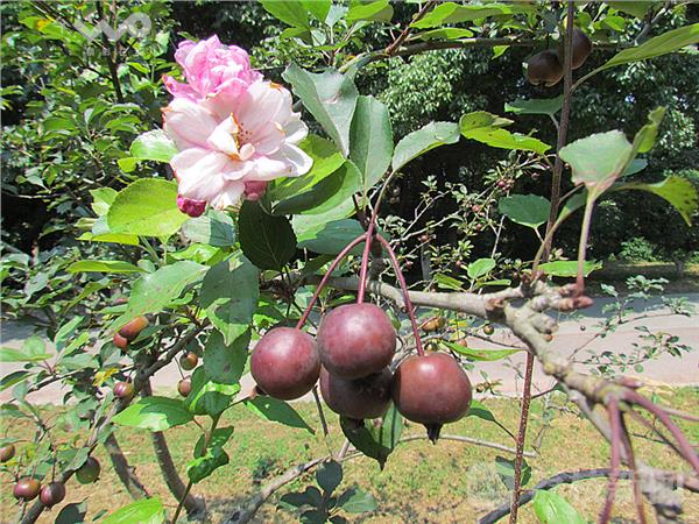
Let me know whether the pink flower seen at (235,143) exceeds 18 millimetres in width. Yes
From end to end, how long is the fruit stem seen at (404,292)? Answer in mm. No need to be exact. 36 millimetres
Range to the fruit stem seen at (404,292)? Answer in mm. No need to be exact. 196 millimetres
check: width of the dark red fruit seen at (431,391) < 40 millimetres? Yes
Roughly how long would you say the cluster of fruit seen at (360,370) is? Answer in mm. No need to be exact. 62 millimetres
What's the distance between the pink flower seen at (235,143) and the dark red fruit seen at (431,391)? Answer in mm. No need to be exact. 94 millimetres
